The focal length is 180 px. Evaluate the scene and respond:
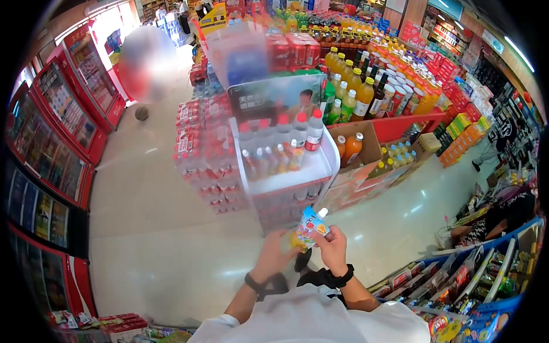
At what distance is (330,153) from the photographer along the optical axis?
67.3cm

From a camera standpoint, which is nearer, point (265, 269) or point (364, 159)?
point (265, 269)

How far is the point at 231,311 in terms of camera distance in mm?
360

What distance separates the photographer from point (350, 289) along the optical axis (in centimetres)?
34.1

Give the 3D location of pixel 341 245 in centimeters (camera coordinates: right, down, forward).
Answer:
(15.9, 17.6, 38.4)

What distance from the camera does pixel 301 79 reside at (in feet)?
1.645

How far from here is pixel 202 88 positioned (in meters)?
1.460

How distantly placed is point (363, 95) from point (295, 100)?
37.9 centimetres

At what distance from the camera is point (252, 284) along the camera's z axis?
40.2 centimetres

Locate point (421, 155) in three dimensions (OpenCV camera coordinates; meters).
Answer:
(1.193, -0.126, 1.107)

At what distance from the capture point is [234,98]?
1.667 feet

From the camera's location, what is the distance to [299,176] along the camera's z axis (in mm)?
738

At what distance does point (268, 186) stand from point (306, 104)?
1.116 ft

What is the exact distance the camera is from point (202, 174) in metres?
0.948

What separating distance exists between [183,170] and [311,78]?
77.0 cm

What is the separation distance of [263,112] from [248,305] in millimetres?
580

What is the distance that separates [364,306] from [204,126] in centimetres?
106.1

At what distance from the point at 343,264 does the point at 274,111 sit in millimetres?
496

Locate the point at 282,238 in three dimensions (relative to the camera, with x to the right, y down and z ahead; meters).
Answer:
(0.021, 0.176, 0.452)

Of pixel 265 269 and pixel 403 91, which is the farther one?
pixel 403 91
